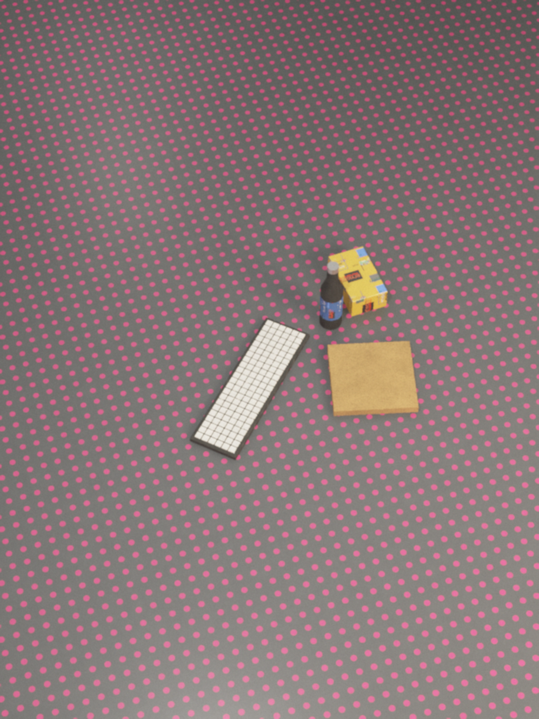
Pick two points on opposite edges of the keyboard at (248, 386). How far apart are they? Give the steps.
True span ≈ 13.1 cm
Opposite edges: (229, 375), (271, 400)
Span in the image = √((271 - 229)² + (400 - 375)²) = 49 px
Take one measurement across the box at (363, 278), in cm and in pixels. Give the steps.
True span ≈ 10.2 cm
Opposite edges: (343, 286), (377, 273)
Span in the image = √((377 - 343)² + (286 - 273)²) = 36 px
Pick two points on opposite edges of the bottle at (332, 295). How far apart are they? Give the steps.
True span ≈ 5.9 cm
Opposite edges: (320, 295), (342, 296)
Span in the image = √((342 - 320)² + (296 - 295)²) = 22 px
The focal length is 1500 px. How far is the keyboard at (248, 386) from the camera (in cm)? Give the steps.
Distance = focal length · true span / span in the image = 1500 · 13.1 / 49 = 401.0 cm
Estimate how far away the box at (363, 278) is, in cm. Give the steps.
Distance = focal length · true span / span in the image = 1500 · 10.2 / 36 = 425.0 cm
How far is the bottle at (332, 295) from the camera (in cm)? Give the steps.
Distance = focal length · true span / span in the image = 1500 · 5.9 / 22 = 402.3 cm
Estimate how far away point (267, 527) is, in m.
3.65
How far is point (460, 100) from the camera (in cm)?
452.0
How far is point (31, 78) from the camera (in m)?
4.58
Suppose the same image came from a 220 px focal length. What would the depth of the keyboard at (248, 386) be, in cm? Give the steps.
Distance = focal length · true span / span in the image = 220 · 13.1 / 49 = 58.8 cm
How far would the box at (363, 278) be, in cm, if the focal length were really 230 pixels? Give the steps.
Distance = focal length · true span / span in the image = 230 · 10.2 / 36 = 65.2 cm
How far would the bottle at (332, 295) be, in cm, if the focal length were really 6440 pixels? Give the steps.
Distance = focal length · true span / span in the image = 6440 · 5.9 / 22 = 1727.1 cm
